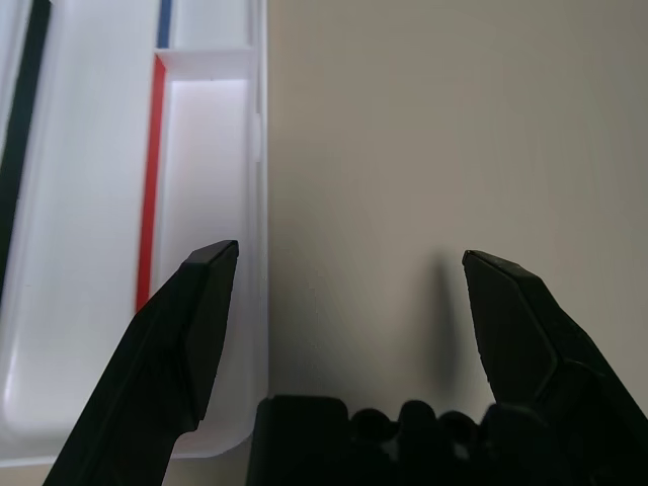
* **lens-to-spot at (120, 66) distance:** 14.9 centimetres
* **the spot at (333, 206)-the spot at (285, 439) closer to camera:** The spot at (285, 439)
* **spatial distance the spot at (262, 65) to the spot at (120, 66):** 5.3 centimetres
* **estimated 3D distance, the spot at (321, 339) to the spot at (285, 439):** 6.9 centimetres
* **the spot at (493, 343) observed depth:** 10.0 centimetres
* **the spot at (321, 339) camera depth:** 12.7 centimetres
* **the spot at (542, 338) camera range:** 7.9 centimetres
